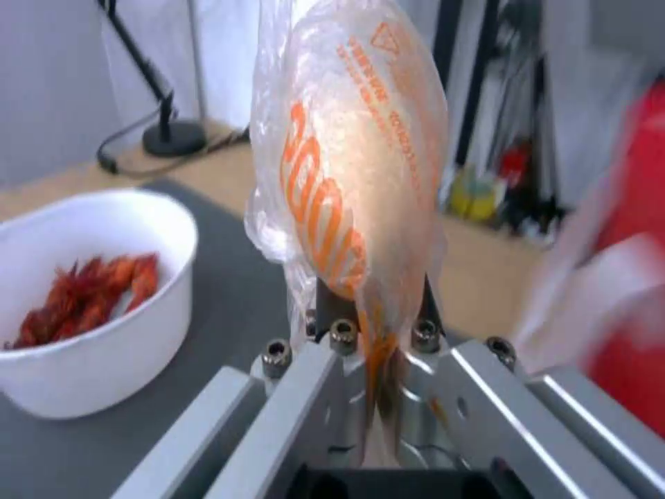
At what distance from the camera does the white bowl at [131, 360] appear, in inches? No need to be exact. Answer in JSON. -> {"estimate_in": 13}
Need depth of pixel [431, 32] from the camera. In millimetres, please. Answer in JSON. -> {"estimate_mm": 814}
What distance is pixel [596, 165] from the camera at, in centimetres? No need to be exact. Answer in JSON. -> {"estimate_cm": 236}
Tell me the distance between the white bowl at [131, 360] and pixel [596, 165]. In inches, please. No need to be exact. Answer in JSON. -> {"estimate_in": 116}
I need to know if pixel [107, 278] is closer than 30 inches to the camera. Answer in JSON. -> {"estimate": true}
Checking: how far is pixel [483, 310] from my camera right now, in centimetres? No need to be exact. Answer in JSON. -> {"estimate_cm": 49}
